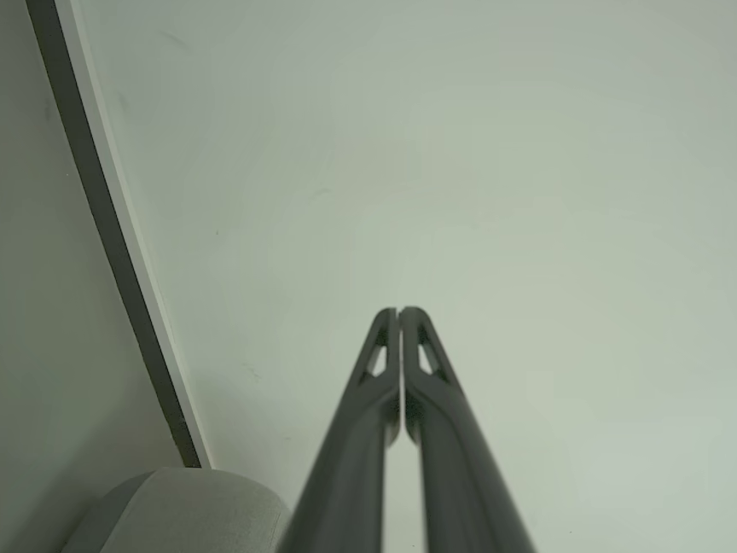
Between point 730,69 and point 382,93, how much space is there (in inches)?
18.16

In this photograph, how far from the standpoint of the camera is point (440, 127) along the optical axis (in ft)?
1.91

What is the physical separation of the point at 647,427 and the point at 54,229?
3.604ft

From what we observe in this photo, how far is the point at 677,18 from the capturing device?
492mm

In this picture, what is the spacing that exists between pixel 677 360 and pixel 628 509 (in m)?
0.45

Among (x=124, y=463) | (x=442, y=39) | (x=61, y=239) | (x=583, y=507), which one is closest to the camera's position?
(x=442, y=39)

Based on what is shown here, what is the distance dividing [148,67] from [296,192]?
0.832 feet

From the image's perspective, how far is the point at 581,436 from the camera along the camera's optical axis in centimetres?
81.9

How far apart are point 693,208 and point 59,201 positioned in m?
0.94

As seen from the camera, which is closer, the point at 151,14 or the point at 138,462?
the point at 151,14

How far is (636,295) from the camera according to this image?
0.67 meters

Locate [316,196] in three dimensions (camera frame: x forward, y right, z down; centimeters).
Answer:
(64.1, -7.8, -12.1)

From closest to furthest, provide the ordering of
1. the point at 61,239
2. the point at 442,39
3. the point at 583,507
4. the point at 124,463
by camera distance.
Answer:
the point at 442,39 → the point at 61,239 → the point at 124,463 → the point at 583,507

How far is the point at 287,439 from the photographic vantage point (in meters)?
0.89

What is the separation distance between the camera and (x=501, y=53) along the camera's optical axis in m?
0.53

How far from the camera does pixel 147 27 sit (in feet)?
1.81

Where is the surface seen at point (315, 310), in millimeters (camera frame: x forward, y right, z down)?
(734, -92, 59)

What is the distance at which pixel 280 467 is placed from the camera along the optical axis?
3.068 ft

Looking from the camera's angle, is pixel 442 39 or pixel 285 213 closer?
pixel 442 39

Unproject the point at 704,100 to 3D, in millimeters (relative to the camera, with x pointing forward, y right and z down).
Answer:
(529, 454, -240)

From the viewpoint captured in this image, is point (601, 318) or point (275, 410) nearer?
point (601, 318)

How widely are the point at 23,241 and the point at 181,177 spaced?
218 mm

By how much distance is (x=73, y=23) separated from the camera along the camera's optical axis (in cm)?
54.7
